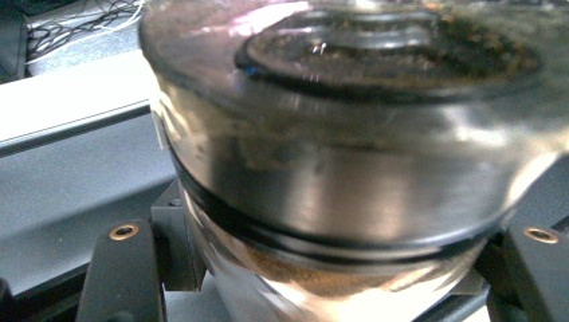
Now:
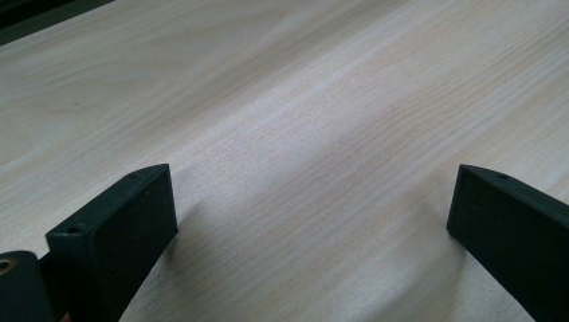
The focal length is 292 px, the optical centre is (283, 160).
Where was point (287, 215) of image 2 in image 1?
out of view
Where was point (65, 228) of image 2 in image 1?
on the gripper
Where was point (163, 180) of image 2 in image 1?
on the gripper
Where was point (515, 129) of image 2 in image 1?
out of view
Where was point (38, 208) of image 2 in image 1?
out of view
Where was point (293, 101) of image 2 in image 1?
out of view
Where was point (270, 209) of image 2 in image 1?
out of view
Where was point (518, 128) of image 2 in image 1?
out of view
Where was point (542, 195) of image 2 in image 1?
on the gripper
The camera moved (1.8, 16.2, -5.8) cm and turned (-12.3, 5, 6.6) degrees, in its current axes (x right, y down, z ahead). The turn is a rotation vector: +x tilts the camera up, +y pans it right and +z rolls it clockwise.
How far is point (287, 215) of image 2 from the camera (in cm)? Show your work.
Same point in image 1: out of view, so can't triangulate
Depth ≈ 14.6 cm
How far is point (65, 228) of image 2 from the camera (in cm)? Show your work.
Same point in image 1: it moves with the camera, so can't triangulate
Depth ≈ 6.5 cm
